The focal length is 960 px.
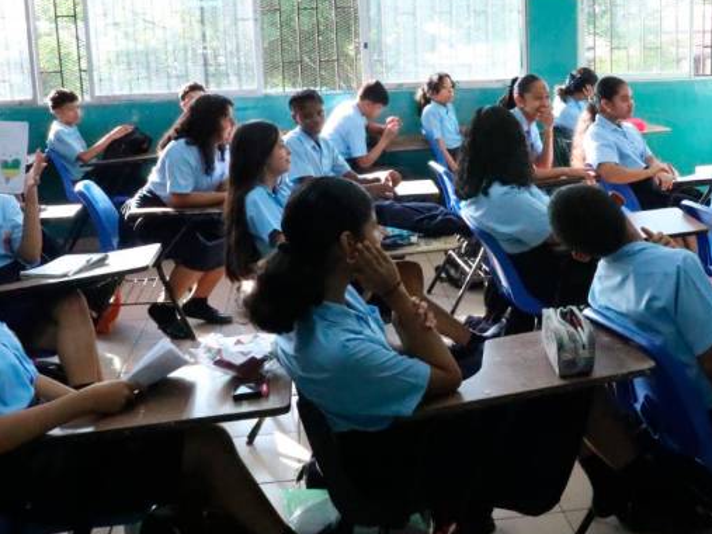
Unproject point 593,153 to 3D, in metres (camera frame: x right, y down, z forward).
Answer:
(1.19, -0.57, 4.70)

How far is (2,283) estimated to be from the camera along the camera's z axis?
367 cm

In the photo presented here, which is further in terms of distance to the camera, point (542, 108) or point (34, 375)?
point (542, 108)

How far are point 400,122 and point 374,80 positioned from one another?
1.33 feet

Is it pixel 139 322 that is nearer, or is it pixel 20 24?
pixel 139 322

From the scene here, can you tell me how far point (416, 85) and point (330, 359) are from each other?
559cm

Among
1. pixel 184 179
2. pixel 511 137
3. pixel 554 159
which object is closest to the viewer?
pixel 511 137

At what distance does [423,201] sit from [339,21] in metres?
2.30

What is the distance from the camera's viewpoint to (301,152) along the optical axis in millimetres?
5139

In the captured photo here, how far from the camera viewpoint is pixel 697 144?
7380 millimetres

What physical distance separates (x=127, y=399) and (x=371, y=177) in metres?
3.14

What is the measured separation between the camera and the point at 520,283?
3530 millimetres

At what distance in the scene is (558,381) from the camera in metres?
2.01

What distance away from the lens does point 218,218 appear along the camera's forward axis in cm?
485

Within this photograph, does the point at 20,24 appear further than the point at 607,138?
Yes

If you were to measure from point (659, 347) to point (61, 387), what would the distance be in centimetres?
142

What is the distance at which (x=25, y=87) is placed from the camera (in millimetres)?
7332

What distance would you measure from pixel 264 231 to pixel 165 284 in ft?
2.35

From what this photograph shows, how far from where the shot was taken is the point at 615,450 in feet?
8.09

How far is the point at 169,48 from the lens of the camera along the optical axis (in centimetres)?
729

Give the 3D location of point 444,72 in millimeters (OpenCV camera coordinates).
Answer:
(662, -1455, 7098)

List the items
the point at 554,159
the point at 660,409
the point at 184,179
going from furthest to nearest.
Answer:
the point at 554,159, the point at 184,179, the point at 660,409

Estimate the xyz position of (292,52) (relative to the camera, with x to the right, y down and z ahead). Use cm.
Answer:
(-47, -162, 729)
